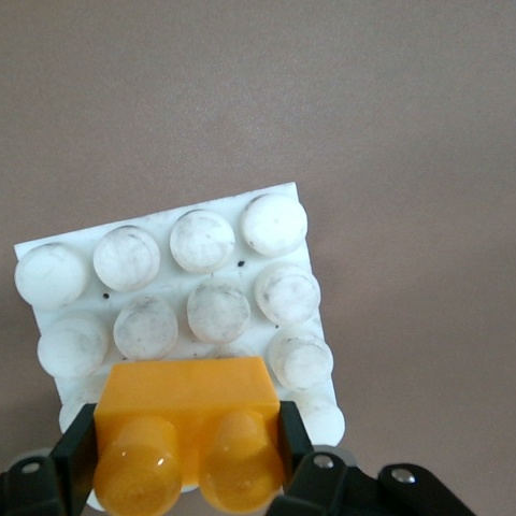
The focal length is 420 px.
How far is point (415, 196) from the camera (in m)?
0.200
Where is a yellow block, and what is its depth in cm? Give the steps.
Location: (182, 424)
Edge pixels: (98, 442), (276, 433)
Apparent size = √((276 - 98)² + (442 - 433)²) = 178 px
Actual size ≈ 5.8 cm
Depth = focal length × actual size / apparent size = 420 × 5.8 / 178 = 13.7 cm
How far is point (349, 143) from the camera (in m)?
0.194
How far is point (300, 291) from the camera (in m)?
0.173
